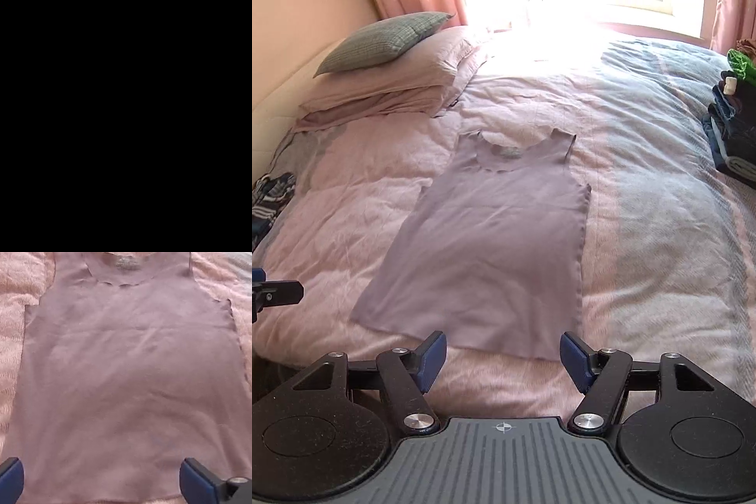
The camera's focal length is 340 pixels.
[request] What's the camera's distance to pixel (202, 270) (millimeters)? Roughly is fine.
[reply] Along the camera's viewing axis, pixel (202, 270) is 634mm out.
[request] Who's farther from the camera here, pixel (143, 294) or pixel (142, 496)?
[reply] When pixel (143, 294) and pixel (142, 496) are compared by camera distance, the farther is pixel (143, 294).
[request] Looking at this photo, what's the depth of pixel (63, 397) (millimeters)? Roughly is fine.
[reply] Looking through the camera, pixel (63, 397) is about 442mm away.
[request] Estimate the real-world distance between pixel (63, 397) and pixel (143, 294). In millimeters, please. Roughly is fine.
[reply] The real-world distance between pixel (63, 397) and pixel (143, 294) is approximately 246mm.
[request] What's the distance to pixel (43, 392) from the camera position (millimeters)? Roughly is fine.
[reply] Measured from the camera, pixel (43, 392) is 444mm away.
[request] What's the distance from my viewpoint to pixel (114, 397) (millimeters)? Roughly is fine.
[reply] From the viewpoint of this photo, pixel (114, 397) is 448mm away.
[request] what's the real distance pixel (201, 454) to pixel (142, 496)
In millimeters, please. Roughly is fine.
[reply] The Euclidean distance from pixel (201, 454) to pixel (142, 496) measures 97mm.
